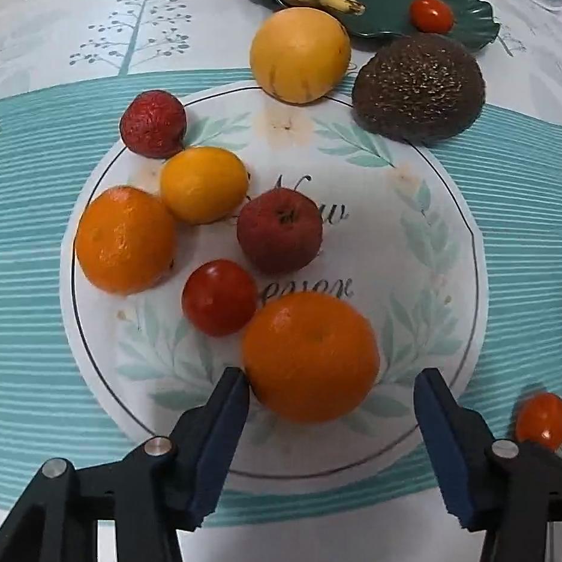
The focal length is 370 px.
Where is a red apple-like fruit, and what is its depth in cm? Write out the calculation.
Pixel: (279, 231)
Endpoints: (244, 253), (319, 208)
Size in pixels = √((319 - 244)² + (253 - 208)²) = 87 px
Real size ≈ 3.3 cm
Depth = focal length × real size / size in pixels = 370 × 3.3 / 87 = 14.0 cm
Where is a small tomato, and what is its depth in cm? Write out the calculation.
Pixel: (218, 297)
Endpoints: (193, 325), (247, 271)
Size in pixels = √((247 - 193)² + (325 - 271)²) = 76 px
Real size ≈ 2.7 cm
Depth = focal length × real size / size in pixels = 370 × 2.7 / 76 = 13.1 cm
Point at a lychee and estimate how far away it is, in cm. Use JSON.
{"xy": [152, 123], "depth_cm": 13.6}
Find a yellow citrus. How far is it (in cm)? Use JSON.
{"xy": [203, 185], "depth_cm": 13.2}
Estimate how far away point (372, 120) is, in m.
0.171
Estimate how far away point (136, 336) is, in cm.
13.2
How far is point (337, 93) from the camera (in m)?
0.197
